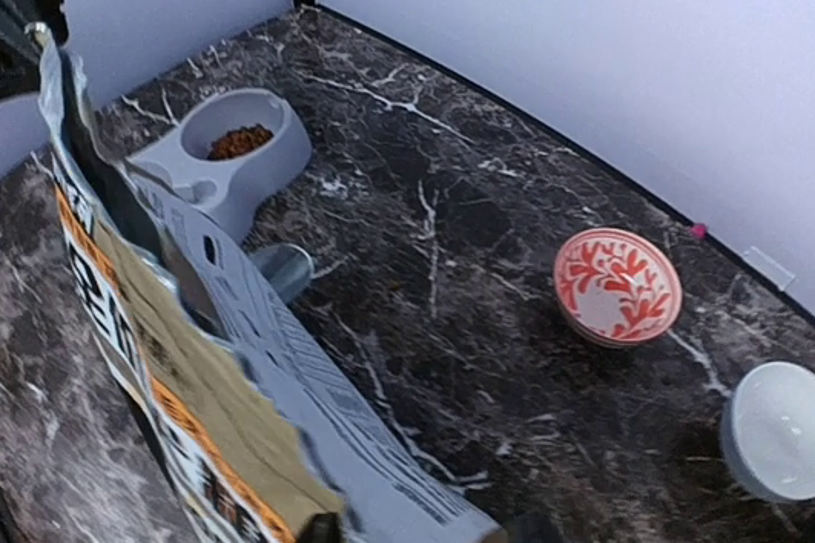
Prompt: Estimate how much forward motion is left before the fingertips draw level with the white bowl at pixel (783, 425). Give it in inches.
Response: 8.1 in.

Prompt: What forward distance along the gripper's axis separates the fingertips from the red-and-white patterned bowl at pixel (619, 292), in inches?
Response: 13.7 in.

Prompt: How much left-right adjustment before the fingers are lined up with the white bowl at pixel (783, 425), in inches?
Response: 11.8 in right.

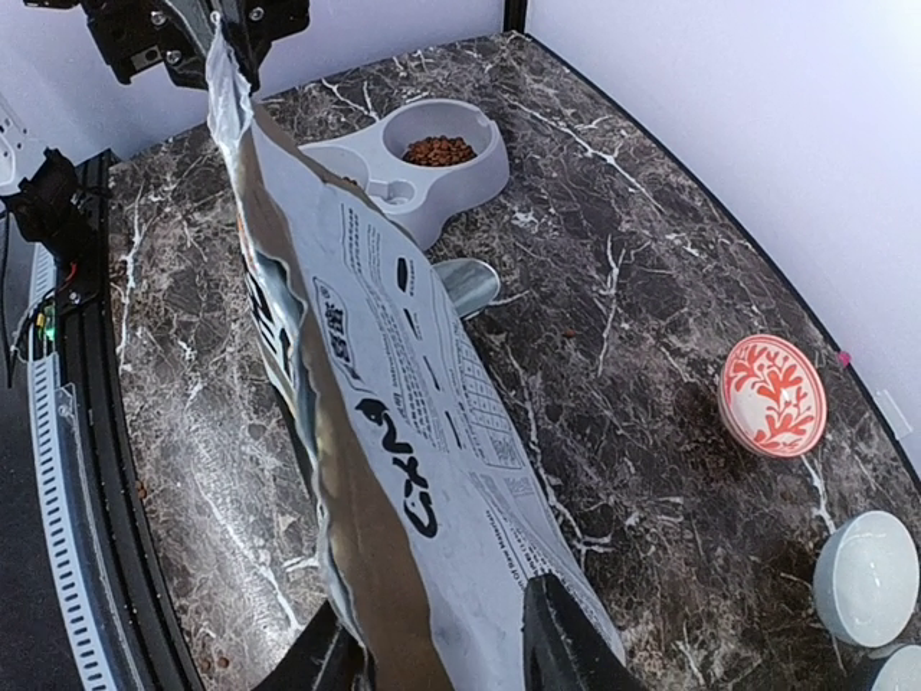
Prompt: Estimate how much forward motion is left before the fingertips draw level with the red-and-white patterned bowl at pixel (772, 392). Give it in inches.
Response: 11.0 in.

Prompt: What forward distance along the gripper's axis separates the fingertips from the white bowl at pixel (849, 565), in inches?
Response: 5.1 in.

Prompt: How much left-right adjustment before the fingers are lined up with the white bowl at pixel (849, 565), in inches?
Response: 13.8 in right.

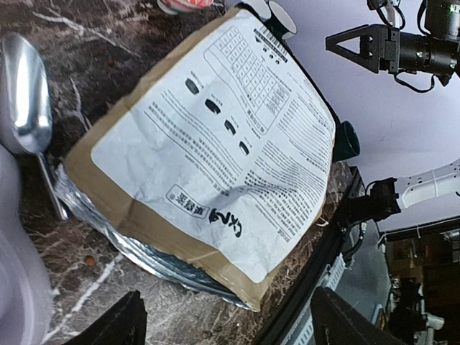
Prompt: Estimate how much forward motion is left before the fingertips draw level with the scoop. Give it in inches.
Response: 4.3 in.

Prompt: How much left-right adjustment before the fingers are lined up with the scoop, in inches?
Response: 7.1 in left.

